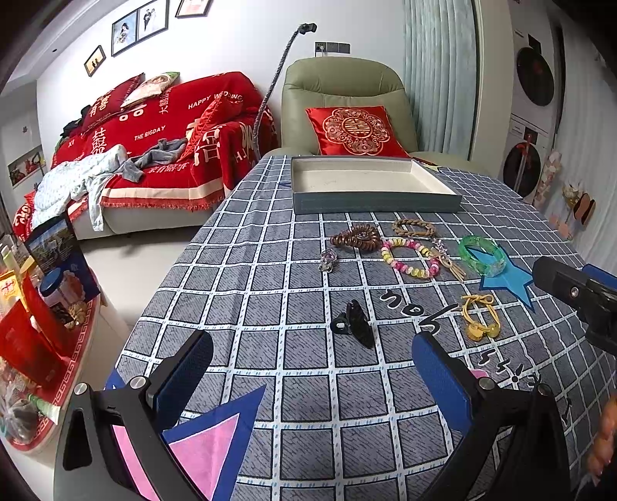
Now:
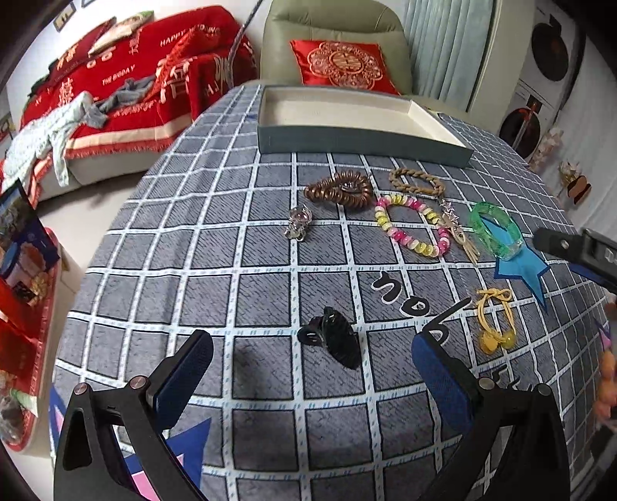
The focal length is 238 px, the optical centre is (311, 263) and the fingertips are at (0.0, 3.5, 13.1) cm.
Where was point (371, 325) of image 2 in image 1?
[380, 321]
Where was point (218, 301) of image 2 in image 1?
[273, 310]
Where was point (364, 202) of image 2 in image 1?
[373, 245]
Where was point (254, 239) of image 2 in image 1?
[296, 272]
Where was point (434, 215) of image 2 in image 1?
[427, 250]
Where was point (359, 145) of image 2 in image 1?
[369, 204]
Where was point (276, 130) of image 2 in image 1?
[306, 196]
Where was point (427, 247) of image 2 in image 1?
[420, 271]
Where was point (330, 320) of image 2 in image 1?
[352, 308]
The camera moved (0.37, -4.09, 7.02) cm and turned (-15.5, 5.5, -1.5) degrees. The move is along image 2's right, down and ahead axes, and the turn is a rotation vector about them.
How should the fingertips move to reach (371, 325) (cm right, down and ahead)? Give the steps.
In image 1: (380, 321)
Lens distortion: small
Without the rotation = (380, 321) rotated by (15.5, -5.5, 1.5) degrees = (353, 256)
Disparity in y = 256 − 325 = -69 px
Pixels from centre = 256 − 263 = -7 px
Depth = (focal length × move down − pixels from centre × move ahead) ÷ disparity = (238 × (-4.09) − (-7) × 7.02) ÷ (-69) = (-973.42 − (-49.14)) ÷ (-69) = -924.28 ÷ (-69) = 13.4 cm
Right of the camera ≈ 3.6 cm
Down from the camera ≈ 3.7 cm
Offset = (right, down, depth) − fingertips = (3.6, 3.7, 13.4) − (0.0, 3.5, 13.1) = (3.6, 0.2, 0.3) cm
Between the fingers? maybe
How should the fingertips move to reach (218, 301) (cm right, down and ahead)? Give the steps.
In image 1: (273, 310)
Lens distortion: small
Without the rotation = (273, 310) rotated by (15.5, -5.5, 1.5) degrees = (249, 244)
Disparity in y = 244 − 301 = -57 px
Pixels from centre = 244 − 263 = -19 px
Depth = (focal length × move down − pixels from centre × move ahead) ÷ disparity = (238 × (-4.09) − (-19) × 7.02) ÷ (-57) = (-973.42 − (-133.38)) ÷ (-57) = -840.04 ÷ (-57) = 14.7 cm
Right of the camera ≈ -6.1 cm
Down from the camera ≈ 2.5 cm
Offset = (right, down, depth) − fingertips = (-6.1, 2.5, 14.7) − (0.0, 3.5, 13.1) = (-6.1, -1.0, 1.6) cm
Between the fingers? no
